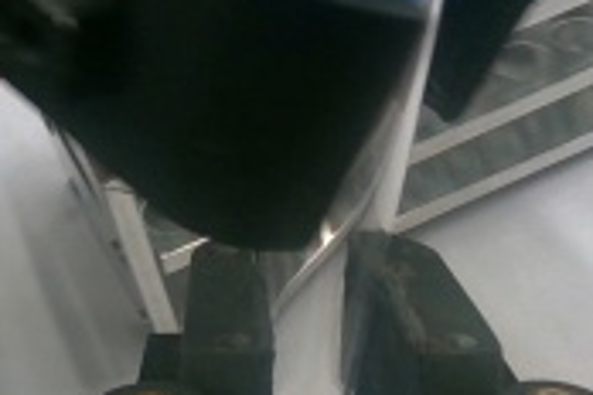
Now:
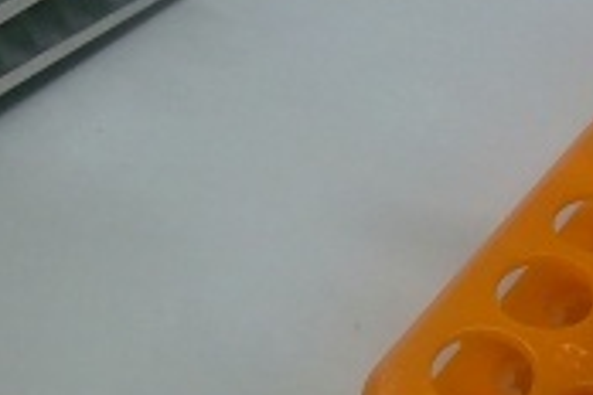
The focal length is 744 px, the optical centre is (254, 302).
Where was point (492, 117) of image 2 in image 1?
out of view
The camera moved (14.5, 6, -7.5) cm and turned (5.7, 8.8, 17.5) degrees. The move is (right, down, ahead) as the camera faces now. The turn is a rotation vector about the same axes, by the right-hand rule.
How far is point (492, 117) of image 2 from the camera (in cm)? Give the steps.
In image 1: out of view, so can't triangulate
Depth ≈ 25.9 cm
